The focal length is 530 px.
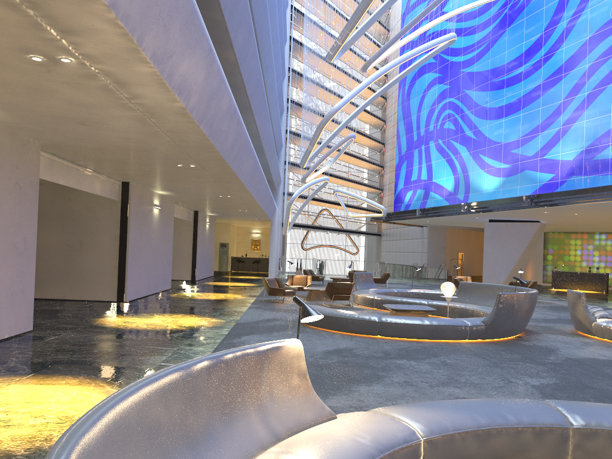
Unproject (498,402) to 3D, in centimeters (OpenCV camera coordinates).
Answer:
(164, 132, 450)

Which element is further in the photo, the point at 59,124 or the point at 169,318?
the point at 169,318

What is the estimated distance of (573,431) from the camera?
4.20 m

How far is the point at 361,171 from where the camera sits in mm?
55628

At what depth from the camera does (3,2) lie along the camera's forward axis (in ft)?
13.2

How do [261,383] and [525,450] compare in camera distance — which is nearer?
[261,383]

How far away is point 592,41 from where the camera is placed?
78.2 feet

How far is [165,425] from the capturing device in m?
2.62

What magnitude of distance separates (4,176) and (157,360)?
400cm

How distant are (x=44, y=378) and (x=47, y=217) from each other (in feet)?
32.6

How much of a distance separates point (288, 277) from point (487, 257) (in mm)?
17828

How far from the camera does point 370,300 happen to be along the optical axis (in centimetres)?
1587

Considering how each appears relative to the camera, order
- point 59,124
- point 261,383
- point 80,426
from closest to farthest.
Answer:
point 80,426 < point 261,383 < point 59,124

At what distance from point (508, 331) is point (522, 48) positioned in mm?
22564

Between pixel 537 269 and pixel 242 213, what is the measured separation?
2262 cm

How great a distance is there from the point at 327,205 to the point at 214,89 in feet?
147

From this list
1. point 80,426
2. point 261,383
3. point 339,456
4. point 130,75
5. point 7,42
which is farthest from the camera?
point 130,75

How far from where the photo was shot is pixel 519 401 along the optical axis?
4.58 m

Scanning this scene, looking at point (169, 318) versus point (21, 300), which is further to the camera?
point (169, 318)

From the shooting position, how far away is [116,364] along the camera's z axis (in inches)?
285

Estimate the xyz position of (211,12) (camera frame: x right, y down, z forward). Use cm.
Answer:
(-205, -508, 1147)

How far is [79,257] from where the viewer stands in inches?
593

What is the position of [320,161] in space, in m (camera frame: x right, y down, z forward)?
(0.82, -4.80, 29.60)
